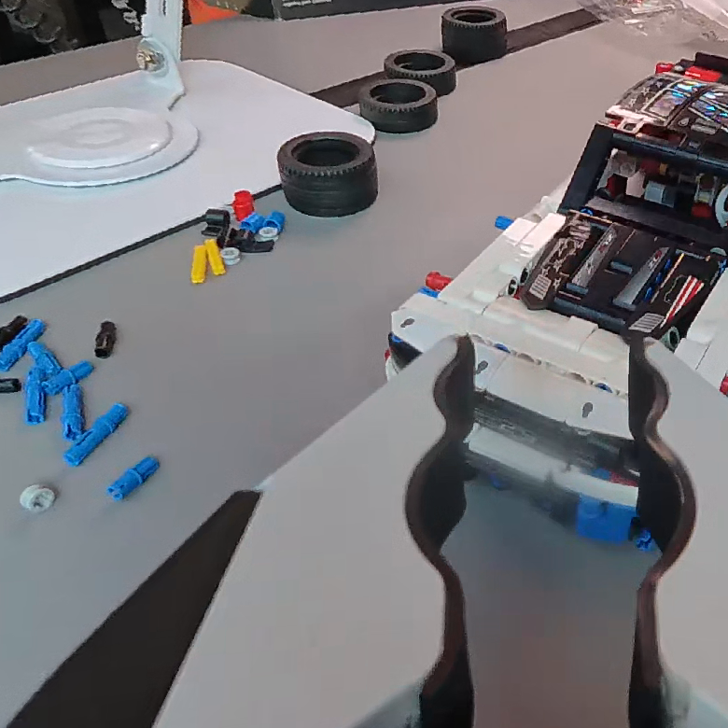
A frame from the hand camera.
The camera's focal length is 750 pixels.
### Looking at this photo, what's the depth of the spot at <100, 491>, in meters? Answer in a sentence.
The distance from the camera to the spot at <100, 491> is 0.25m.

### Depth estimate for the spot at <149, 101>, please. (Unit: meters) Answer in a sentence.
The spot at <149, 101> sits 0.46m from the camera.

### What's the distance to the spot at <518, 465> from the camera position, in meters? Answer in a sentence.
The picture puts the spot at <518, 465> at a depth of 0.20m.

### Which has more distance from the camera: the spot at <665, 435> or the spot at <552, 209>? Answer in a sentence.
Of the spot at <552, 209> and the spot at <665, 435>, the one sitting further away is the spot at <552, 209>.

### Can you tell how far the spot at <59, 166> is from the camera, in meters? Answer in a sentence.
The camera is separated from the spot at <59, 166> by 0.39m.

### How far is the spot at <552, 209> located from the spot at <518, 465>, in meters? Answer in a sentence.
Between the spot at <552, 209> and the spot at <518, 465>, the distance is 0.11m.

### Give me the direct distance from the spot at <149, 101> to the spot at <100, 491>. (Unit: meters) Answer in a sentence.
The spot at <149, 101> and the spot at <100, 491> sit about 0.28m from each other.

